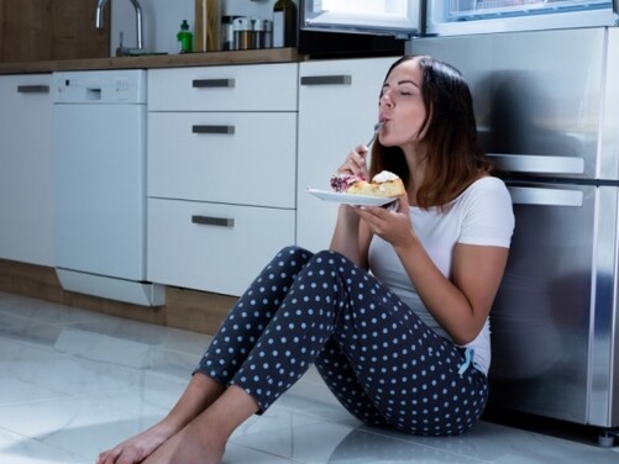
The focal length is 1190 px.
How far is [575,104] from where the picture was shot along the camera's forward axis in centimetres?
238

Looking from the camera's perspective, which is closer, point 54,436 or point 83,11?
point 54,436

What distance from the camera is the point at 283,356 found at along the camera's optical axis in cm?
203

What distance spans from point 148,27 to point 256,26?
984 millimetres

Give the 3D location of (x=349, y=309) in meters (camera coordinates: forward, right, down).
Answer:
(2.12, 0.07, 0.14)

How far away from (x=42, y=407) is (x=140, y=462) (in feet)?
2.21

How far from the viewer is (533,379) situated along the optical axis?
247 centimetres

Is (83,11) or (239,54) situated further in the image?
(83,11)

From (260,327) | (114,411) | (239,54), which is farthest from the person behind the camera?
(239,54)

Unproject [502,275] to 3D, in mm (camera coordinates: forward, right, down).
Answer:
(2317, 377, 86)

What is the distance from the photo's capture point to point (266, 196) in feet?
11.3

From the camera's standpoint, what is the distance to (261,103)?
135 inches

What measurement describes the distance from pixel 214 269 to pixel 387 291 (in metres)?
1.52

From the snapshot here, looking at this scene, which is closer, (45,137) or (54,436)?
(54,436)

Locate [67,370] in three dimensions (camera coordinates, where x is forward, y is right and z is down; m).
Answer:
(3.11, -0.63, 0.36)

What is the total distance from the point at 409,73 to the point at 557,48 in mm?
310

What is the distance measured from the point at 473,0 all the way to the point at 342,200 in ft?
2.50

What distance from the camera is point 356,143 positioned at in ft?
10.3

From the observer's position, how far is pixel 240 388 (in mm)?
2029

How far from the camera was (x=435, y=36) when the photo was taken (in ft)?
8.79

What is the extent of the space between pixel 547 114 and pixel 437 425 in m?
0.67

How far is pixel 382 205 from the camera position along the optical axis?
2245mm

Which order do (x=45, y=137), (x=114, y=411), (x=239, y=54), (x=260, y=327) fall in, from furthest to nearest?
(x=45, y=137)
(x=239, y=54)
(x=114, y=411)
(x=260, y=327)
